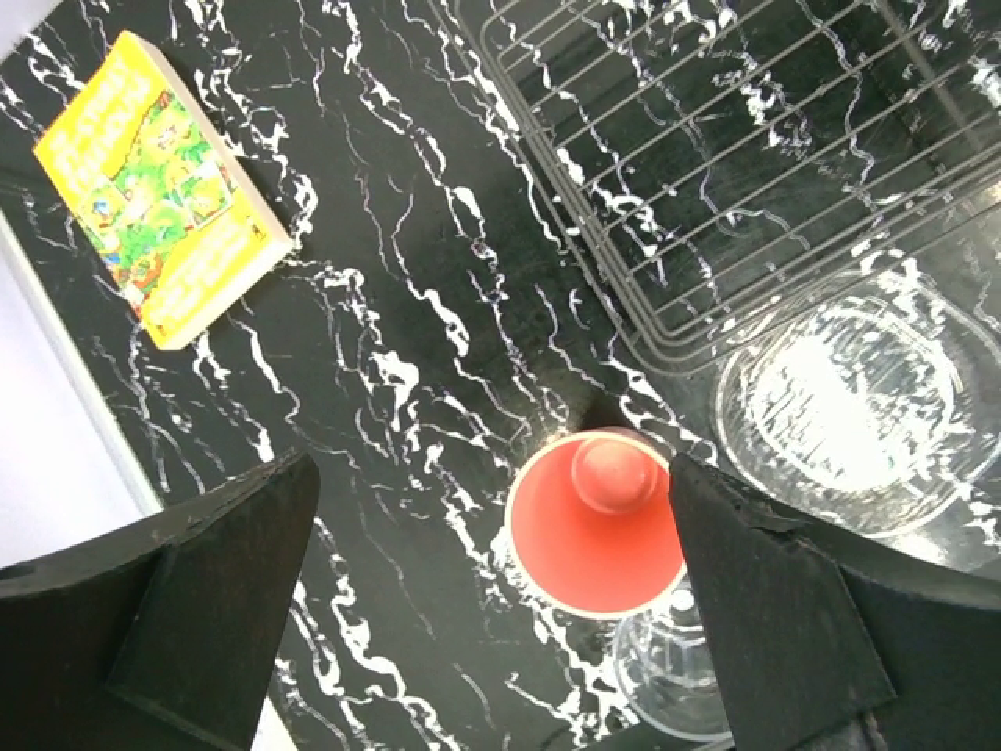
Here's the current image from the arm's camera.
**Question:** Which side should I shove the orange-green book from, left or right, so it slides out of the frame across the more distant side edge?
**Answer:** left

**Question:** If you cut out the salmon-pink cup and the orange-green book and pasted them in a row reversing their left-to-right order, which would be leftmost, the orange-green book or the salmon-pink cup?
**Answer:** the salmon-pink cup

